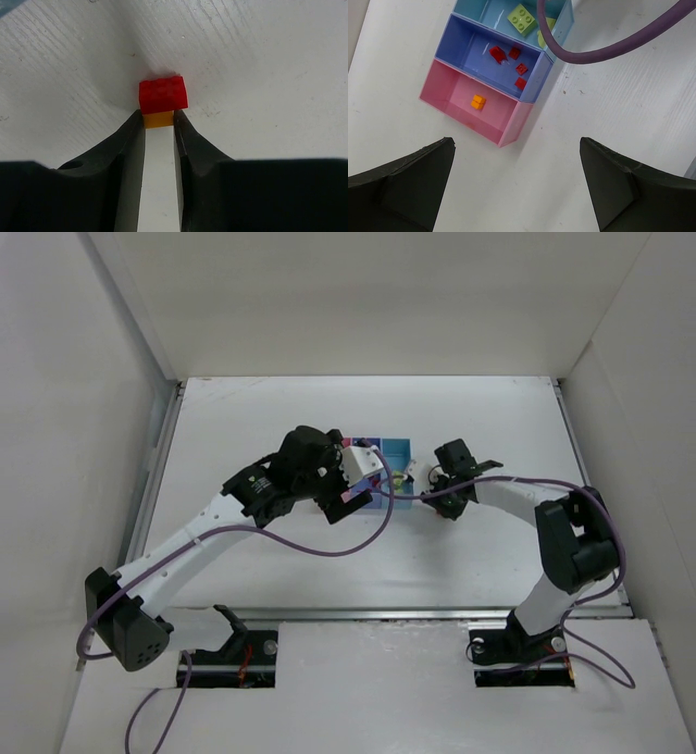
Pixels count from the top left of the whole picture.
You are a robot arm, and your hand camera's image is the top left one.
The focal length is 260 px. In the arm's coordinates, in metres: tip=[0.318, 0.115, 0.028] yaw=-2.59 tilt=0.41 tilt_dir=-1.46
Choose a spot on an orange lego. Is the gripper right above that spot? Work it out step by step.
Orange lego: pixel (159, 121)
Going straight down, the gripper lands at: (159, 115)
Error right in the picture ≈ -0.001 m
Error up in the picture ≈ 0.002 m
Picture right, in the arm's axes = (cos(yaw), sin(yaw)) = (cos(-2.59), sin(-2.59)) = (-0.852, -0.524)
Picture up, in the arm's axes = (-sin(yaw), cos(yaw)) = (0.524, -0.852)
Move = error right × picture right + error up × picture up = -0.001 × (-0.852, -0.524) + 0.002 × (0.524, -0.852) = (0.002, -0.001) m
Goal = tip + move = (0.318, 0.115) + (0.002, -0.001) = (0.320, 0.114) m
Length of the move = √(0.002² + (-0.001)²) = 0.002 m
Lined up (within 0.02 m)? 0.002 < 0.02, so yes
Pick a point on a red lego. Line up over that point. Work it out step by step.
Red lego: pixel (164, 95)
Going straight down, the gripper lands at: (159, 115)
Error right in the picture ≈ 0.002 m
Error up in the picture ≈ 0.019 m
Picture right, in the arm's axes = (cos(yaw), sin(yaw)) = (cos(-2.59), sin(-2.59)) = (-0.852, -0.524)
Picture up, in the arm's axes = (-sin(yaw), cos(yaw)) = (0.524, -0.852)
Move = error right × picture right + error up × picture up = 0.002 × (-0.852, -0.524) + 0.019 × (0.524, -0.852) = (0.008, -0.017) m
Goal = tip + move = (0.318, 0.115) + (0.008, -0.017) = (0.326, 0.098) m
Length of the move = √(0.008² + (-0.017)²) = 0.019 m
Already lined up (within 0.02 m)? 0.019 < 0.02, so yes
